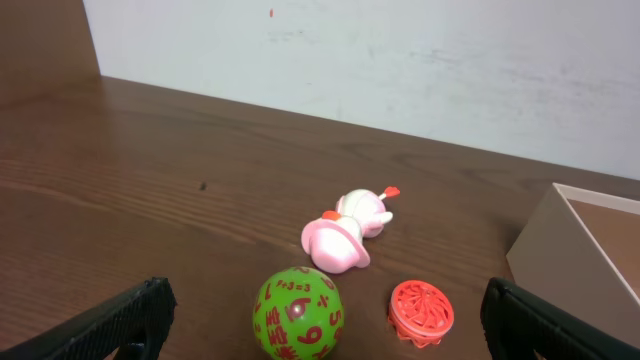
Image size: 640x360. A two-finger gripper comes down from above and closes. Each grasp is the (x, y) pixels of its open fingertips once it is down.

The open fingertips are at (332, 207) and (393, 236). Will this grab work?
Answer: Yes

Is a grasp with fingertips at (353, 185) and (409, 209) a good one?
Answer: No

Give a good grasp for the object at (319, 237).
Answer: [[331, 206], [392, 242]]

